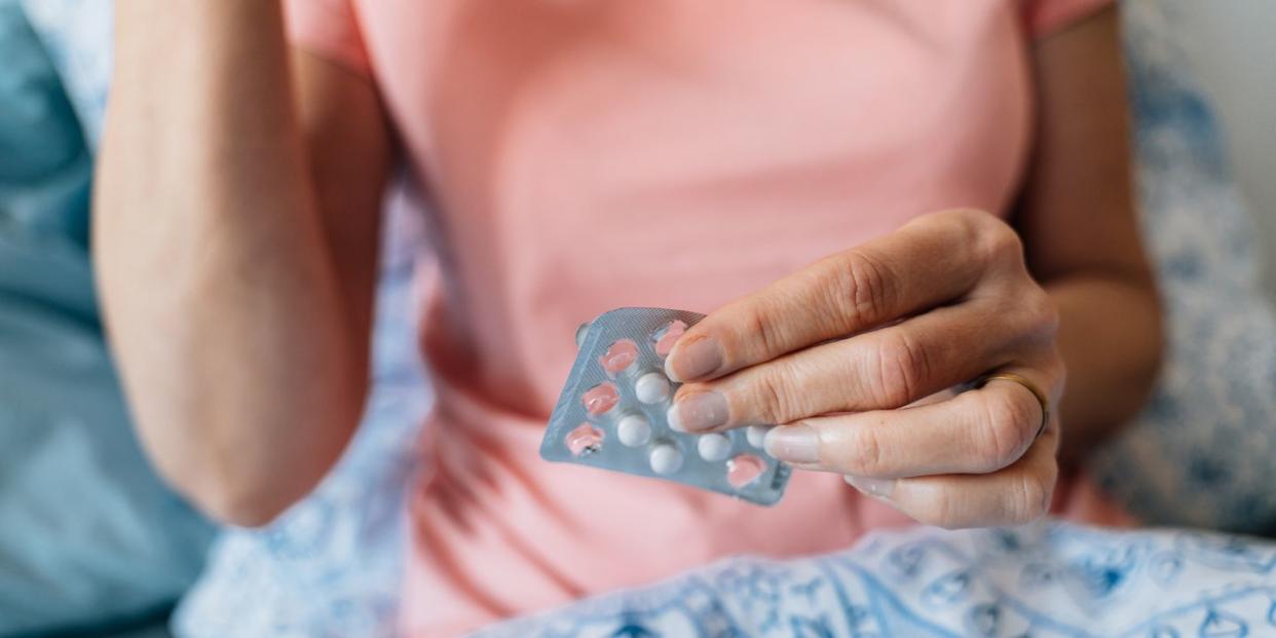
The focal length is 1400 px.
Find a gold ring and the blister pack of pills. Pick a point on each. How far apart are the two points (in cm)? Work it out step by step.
Gold ring: at (1024, 384), depth ≈ 34.9 cm
Blister pack of pills: at (638, 412), depth ≈ 33.5 cm
Offset across the image ≈ 9.7 cm
Depth offset = 34.9 − 33.5 = 1.4 cm
Straight-line distance = √(offset across the image² + depth offset²) = √(9.7² + 1.4²) = 9.8 cm
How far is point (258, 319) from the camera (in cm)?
42.2
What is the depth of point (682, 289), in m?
0.45
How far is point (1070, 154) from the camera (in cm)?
51.3
